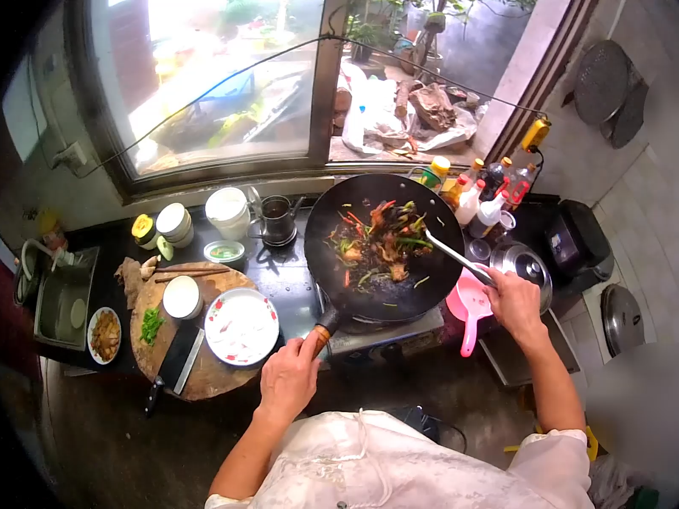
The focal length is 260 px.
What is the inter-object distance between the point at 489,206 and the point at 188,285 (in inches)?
35.38

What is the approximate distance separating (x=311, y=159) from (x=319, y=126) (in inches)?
4.38

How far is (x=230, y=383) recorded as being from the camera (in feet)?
1.687

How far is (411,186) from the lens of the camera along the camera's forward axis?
0.623 m

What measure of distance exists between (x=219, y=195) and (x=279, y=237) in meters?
0.220

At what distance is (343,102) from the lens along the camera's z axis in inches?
33.13

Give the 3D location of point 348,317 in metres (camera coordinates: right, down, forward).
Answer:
(0.018, 0.135, 0.547)

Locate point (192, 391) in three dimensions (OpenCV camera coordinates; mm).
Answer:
(-350, 310, 470)

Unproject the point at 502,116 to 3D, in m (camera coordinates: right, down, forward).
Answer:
(0.604, -0.536, 0.744)

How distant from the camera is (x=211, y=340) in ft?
1.713

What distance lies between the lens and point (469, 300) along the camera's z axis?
69.9 cm

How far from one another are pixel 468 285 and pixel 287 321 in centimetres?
57.4

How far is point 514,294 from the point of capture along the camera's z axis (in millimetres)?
324

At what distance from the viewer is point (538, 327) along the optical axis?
0.293 metres

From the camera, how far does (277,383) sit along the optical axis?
12.86 inches

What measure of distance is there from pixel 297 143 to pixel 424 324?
24.74 inches

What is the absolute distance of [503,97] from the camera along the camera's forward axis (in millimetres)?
689
